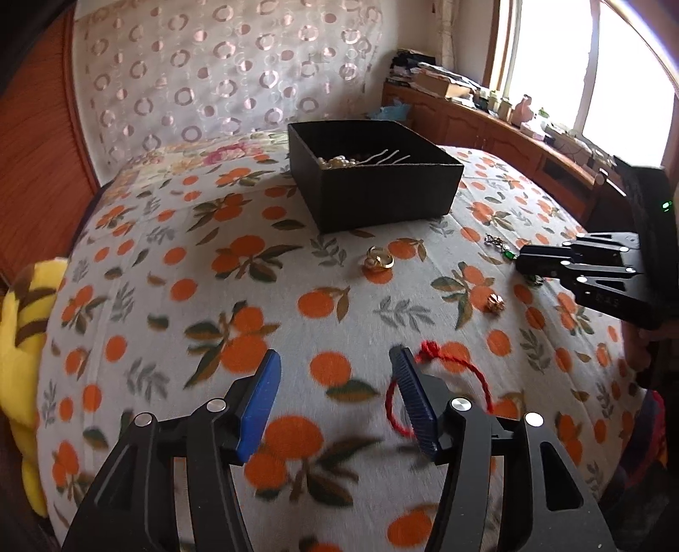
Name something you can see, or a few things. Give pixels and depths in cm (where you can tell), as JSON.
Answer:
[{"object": "black box", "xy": [374, 191], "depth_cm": 18.2}, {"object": "yellow plush toy", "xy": [21, 340]}, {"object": "red cord bracelet", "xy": [450, 374]}, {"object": "wooden cabinet", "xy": [509, 128], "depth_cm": 96.9}]

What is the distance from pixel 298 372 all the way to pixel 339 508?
0.074 meters

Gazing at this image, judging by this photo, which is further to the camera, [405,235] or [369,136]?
[369,136]

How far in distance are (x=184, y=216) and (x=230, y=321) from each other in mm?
138

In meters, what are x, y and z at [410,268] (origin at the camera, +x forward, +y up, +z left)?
(0.183, 0.015, -0.051)

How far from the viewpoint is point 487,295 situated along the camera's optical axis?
0.566 ft

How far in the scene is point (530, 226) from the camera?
24.5cm

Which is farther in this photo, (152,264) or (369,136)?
(369,136)

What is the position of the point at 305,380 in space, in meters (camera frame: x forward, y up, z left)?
(0.128, -0.047, 0.017)

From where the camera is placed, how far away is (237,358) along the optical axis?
0.133 metres

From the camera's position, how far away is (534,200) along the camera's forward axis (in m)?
0.299

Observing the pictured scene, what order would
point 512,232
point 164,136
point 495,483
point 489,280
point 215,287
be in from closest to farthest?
point 495,483
point 215,287
point 489,280
point 512,232
point 164,136

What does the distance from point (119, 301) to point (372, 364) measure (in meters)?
0.188

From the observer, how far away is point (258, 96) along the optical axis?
1492 millimetres

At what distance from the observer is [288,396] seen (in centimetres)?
12.2

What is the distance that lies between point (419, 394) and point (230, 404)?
65mm

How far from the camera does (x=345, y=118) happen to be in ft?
6.078

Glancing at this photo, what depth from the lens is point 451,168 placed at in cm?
18.4
